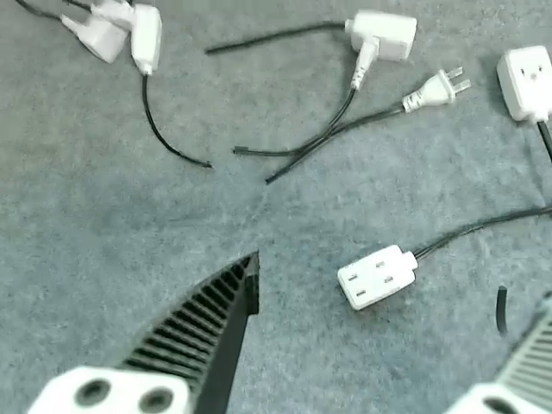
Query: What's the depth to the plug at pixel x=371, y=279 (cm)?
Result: 27.4 centimetres
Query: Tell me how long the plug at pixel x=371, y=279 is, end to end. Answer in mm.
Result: 57 millimetres
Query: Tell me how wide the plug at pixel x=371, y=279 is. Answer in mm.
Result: 30 millimetres
